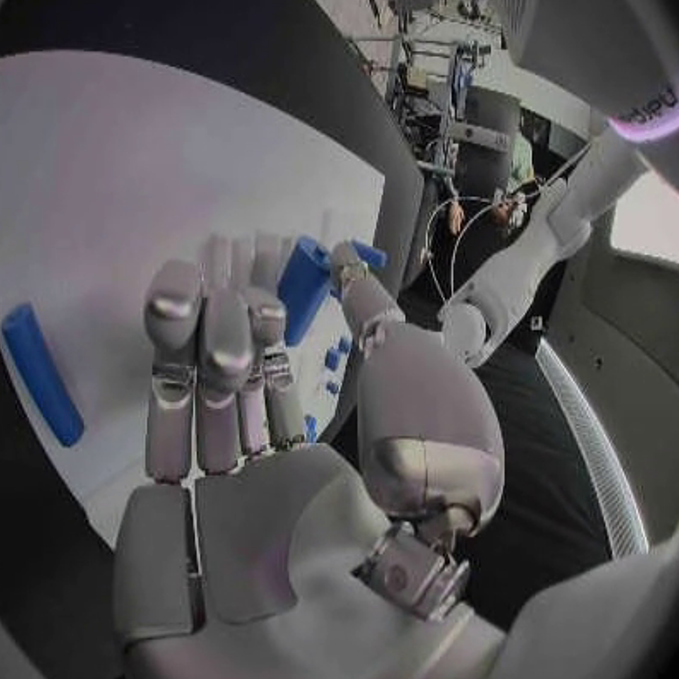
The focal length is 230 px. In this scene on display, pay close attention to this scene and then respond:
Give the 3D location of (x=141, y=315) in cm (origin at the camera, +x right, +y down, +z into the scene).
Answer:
(-9.2, -0.7, 8.1)

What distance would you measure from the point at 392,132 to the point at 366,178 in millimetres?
102

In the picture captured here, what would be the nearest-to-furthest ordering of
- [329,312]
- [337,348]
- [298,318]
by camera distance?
[298,318] → [329,312] → [337,348]

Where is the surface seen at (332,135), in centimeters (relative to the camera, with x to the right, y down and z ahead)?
(-0.2, -13.7, 16.3)

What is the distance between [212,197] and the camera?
94 mm

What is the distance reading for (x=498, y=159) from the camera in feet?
2.954

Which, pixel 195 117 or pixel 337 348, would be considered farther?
pixel 337 348

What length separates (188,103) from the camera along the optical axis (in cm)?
6.3

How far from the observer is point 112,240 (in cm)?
5.8

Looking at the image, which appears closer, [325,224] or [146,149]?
[146,149]

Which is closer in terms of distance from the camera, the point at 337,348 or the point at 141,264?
the point at 141,264

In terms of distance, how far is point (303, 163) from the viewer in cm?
14.2

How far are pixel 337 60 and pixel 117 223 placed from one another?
0.608 feet

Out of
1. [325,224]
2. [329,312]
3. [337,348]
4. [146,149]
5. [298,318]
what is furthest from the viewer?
[337,348]

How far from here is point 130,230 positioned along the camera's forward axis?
2.52 inches

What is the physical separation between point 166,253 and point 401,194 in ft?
1.401

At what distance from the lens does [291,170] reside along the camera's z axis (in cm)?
13.5

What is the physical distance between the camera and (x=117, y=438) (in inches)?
3.25

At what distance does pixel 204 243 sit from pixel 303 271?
0.063 m

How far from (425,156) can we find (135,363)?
186.3 centimetres

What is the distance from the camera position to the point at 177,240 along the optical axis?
0.280ft

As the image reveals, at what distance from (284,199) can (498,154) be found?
134.6cm

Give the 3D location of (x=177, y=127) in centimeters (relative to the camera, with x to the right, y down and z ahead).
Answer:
(-6.8, -7.2, 6.4)
